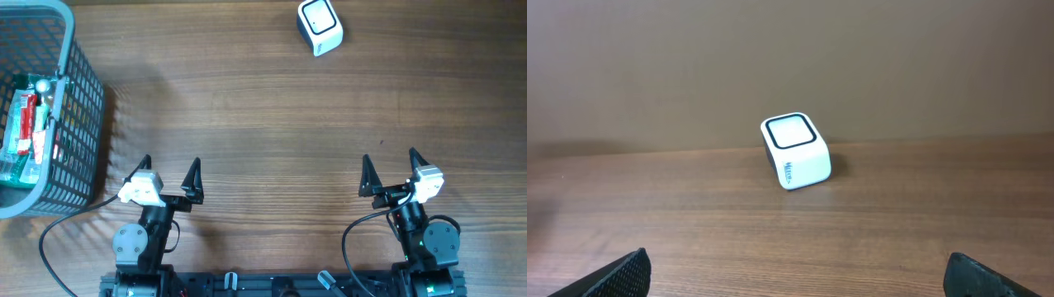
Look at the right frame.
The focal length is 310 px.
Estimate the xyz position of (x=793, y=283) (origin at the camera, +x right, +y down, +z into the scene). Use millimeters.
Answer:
(3, 145, 321)

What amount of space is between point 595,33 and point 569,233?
15.82 inches

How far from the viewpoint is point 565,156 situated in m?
0.804

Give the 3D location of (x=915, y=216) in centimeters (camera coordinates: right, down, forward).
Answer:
(16.4, 8.9, 39.2)

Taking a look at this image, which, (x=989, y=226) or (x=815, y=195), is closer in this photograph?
(x=989, y=226)

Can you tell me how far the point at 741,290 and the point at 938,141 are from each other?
44.6cm

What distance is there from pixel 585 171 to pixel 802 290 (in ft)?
2.003

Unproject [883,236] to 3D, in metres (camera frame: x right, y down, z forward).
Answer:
(0.114, 0.107, 0.367)

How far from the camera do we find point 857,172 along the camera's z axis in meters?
0.517

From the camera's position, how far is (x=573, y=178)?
2.185 ft

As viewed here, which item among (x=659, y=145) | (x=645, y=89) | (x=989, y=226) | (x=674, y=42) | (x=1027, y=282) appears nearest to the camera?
(x=1027, y=282)

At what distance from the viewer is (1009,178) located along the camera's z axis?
1.425 ft

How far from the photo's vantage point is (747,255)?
0.371 meters

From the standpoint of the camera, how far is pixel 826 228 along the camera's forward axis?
15.59 inches

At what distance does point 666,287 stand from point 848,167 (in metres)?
0.330

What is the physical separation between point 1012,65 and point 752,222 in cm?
49.7

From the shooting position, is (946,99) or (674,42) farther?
(674,42)

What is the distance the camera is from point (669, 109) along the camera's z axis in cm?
67.9

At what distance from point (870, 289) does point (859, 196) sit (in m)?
0.167

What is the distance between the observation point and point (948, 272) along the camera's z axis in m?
0.092

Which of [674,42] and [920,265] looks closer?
[920,265]

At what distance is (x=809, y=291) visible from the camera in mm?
309

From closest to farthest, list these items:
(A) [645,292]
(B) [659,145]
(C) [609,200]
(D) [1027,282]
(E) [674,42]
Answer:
(A) [645,292]
(D) [1027,282]
(C) [609,200]
(E) [674,42]
(B) [659,145]
